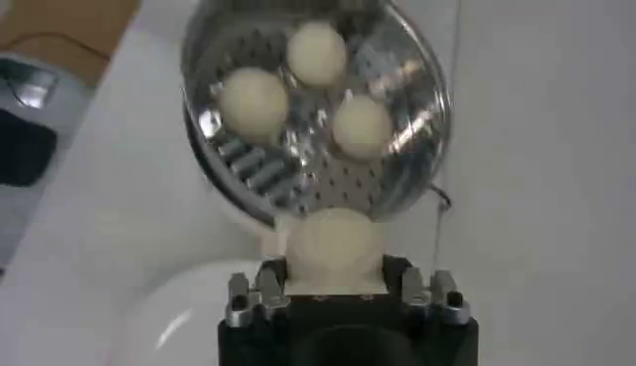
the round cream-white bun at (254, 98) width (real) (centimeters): 7.1
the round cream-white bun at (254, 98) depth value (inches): 13.1
